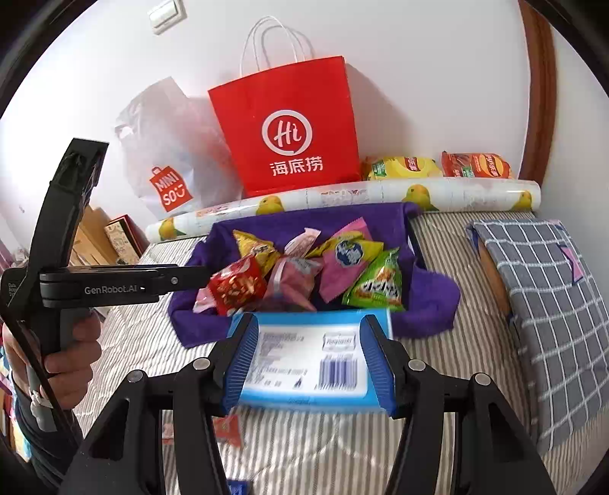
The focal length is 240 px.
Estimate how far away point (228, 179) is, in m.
0.440
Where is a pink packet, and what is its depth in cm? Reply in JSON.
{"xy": [292, 277], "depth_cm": 25.5}
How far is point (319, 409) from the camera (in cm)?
17.4
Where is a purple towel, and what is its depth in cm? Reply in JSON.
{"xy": [430, 296], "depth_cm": 22.2}
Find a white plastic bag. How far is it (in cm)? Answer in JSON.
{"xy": [178, 167], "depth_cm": 37.1}
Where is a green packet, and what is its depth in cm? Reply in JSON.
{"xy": [377, 288], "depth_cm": 24.4}
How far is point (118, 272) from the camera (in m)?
0.101
